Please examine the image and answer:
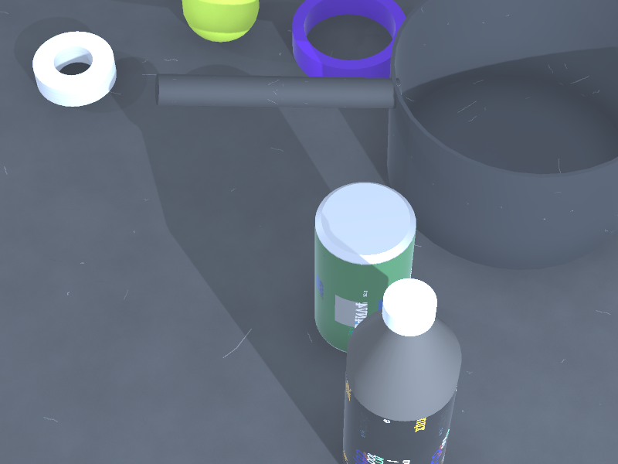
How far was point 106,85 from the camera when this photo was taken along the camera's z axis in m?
1.072

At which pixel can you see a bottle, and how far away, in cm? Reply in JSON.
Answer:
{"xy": [400, 380], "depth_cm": 75.1}

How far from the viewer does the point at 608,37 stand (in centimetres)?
100.5

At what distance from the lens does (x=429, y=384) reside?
756 mm

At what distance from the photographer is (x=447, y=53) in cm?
104.5

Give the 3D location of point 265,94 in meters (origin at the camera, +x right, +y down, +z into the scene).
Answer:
(-0.030, -0.095, 0.908)

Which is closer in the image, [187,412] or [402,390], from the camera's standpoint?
[402,390]

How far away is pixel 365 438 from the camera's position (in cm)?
80.8

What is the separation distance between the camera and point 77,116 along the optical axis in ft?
3.490

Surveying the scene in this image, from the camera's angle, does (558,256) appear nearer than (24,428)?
No

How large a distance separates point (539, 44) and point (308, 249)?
25.4cm

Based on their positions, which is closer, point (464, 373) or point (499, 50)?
point (464, 373)

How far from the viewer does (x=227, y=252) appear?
0.986 meters

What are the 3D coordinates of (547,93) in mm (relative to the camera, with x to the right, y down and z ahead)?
(194, -112, 1071)

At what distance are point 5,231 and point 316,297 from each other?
0.835 ft

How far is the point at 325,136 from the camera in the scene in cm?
105.1

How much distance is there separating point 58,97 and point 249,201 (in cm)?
18.5

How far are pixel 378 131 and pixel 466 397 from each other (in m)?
0.247
